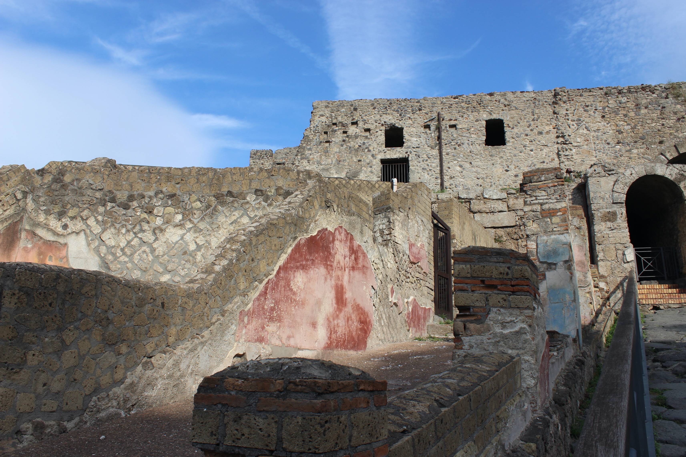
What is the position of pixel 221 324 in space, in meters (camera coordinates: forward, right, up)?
(4.05, -1.00, -0.79)

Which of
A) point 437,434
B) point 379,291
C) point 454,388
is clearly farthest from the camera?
point 379,291

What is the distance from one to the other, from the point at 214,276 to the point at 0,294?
1.58 meters

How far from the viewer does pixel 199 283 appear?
389cm

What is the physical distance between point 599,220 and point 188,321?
43.4ft

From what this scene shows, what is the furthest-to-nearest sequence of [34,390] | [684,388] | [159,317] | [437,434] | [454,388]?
[684,388] → [159,317] → [34,390] → [454,388] → [437,434]

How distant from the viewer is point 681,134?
733 inches

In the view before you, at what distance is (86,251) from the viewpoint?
545 cm

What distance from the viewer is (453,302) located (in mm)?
10055

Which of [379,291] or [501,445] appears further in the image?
[379,291]

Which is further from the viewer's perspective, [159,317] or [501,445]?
[159,317]

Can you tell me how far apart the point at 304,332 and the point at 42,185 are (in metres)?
3.51

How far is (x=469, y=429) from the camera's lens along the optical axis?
2242mm

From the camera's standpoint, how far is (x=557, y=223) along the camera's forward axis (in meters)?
6.33

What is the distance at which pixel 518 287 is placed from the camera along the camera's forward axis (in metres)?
3.28

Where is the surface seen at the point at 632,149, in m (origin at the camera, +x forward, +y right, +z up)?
(19.20, 11.26, 3.09)

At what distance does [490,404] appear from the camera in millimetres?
2531

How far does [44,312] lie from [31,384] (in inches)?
15.6

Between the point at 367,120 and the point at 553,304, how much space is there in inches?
613

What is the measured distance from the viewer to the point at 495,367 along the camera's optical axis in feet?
9.23

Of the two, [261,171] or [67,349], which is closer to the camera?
[67,349]

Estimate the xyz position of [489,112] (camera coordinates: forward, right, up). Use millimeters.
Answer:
(20328, 6053, 4795)

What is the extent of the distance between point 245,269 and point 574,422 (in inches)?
122
